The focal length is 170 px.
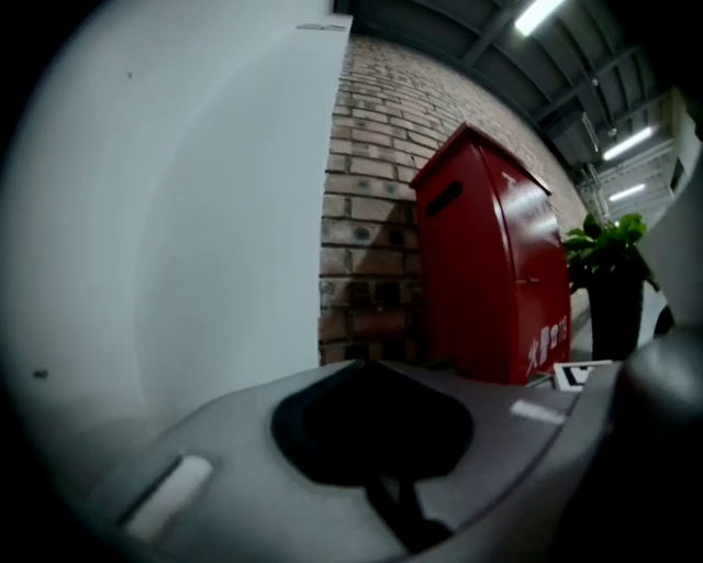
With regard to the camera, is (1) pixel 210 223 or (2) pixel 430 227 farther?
(2) pixel 430 227

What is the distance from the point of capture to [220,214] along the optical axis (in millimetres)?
219

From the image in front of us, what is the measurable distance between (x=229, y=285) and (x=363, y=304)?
0.234 m

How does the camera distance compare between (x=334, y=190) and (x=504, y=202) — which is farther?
(x=334, y=190)

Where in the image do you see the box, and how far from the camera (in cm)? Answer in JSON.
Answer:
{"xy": [489, 264], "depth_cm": 18.5}

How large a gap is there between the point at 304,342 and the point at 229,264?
0.564 feet

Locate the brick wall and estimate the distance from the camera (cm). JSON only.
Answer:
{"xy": [372, 198], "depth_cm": 35.4}

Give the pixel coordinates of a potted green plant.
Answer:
(610, 264)

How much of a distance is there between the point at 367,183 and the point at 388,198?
61mm

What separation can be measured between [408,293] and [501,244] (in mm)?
204

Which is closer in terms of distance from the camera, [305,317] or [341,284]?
[305,317]

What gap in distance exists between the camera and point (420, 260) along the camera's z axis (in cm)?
35.9

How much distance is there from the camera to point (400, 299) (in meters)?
0.336

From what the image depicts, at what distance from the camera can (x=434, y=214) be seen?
0.975 ft

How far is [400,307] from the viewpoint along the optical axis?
1.095 feet

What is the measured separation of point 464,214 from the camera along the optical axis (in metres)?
0.224

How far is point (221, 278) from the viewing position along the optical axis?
0.702 feet

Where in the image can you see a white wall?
(165, 220)

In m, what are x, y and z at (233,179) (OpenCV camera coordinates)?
(-0.220, -0.177, 0.227)

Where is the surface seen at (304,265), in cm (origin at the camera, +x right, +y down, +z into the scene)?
(-8.6, -2.3, 26.3)

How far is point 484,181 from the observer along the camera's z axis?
0.577 ft
